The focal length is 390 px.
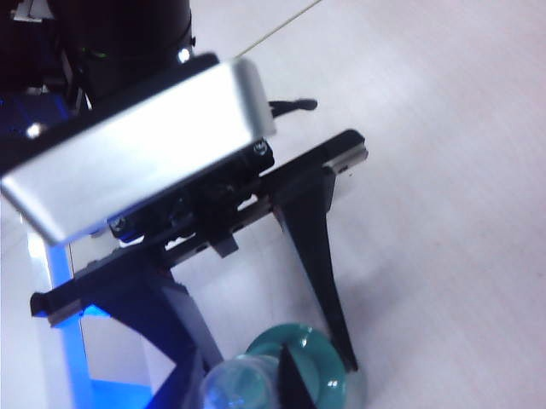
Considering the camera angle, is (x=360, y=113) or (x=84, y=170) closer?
(x=84, y=170)

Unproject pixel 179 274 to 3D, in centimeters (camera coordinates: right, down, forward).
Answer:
(-7.2, 5.2, 28.4)

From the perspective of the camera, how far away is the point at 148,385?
0.266 meters

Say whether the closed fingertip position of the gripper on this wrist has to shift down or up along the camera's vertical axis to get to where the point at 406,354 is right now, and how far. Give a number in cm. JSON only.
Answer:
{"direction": "down", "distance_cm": 4.4}

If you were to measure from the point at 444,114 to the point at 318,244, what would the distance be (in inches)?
5.64

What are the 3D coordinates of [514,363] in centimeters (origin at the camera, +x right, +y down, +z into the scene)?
(11.6, 7.9, 19.1)

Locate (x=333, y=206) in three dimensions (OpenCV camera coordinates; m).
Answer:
(0.037, 0.002, 0.258)

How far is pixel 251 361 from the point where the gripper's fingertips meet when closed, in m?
0.009

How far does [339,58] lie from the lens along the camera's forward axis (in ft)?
0.990

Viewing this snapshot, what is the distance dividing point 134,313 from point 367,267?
135 mm

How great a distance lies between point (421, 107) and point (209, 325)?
203 millimetres

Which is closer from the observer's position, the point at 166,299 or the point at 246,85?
the point at 246,85

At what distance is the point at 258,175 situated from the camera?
18.9cm

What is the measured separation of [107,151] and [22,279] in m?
0.334

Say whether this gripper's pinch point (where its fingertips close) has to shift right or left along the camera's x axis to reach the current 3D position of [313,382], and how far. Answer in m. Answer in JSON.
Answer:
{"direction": "right", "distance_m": 0.022}

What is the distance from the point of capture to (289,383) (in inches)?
3.26

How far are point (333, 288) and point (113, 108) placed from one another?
4.47 inches

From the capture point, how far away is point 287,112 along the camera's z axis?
0.301 meters

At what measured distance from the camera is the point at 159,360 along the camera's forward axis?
0.878 feet

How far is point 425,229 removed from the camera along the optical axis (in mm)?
230

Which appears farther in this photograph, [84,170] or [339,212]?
[339,212]

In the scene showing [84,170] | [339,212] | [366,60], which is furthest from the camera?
[366,60]

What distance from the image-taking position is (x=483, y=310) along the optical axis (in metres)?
0.204

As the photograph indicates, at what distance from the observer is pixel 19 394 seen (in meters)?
0.307

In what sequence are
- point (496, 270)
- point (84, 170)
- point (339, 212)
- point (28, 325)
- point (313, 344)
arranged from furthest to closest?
point (28, 325) → point (339, 212) → point (496, 270) → point (313, 344) → point (84, 170)

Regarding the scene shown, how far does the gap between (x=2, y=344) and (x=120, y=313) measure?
0.255 metres

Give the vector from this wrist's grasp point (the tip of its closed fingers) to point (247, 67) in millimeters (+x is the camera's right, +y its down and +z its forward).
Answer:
(1, -75, 12)
